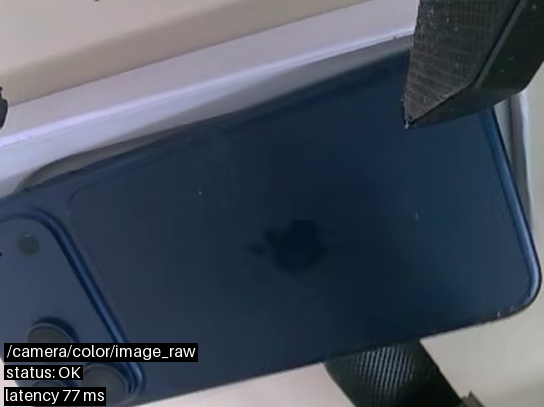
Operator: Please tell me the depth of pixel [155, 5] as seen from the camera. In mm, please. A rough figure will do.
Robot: 164 millimetres.
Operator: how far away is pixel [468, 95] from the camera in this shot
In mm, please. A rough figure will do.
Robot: 78 millimetres.
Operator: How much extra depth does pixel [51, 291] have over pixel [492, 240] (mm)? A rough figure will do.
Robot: 28 millimetres.
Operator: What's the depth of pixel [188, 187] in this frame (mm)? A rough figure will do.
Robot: 166 millimetres.
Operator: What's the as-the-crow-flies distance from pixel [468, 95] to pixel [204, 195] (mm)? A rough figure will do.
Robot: 100 millimetres.
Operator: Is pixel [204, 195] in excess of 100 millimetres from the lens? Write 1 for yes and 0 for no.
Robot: 1
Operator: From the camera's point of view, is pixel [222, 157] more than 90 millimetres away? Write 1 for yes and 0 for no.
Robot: 1
